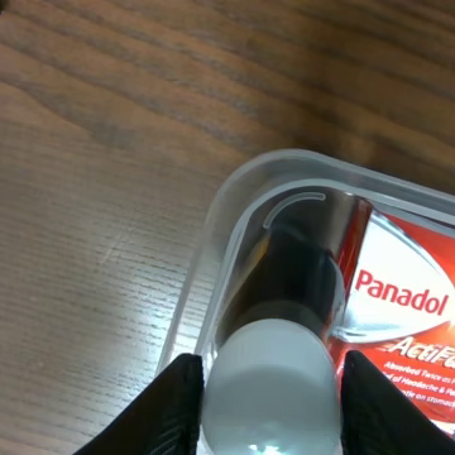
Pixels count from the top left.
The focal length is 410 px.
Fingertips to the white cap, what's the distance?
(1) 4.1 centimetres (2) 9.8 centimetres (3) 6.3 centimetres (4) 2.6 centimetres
(4) 2.6 centimetres

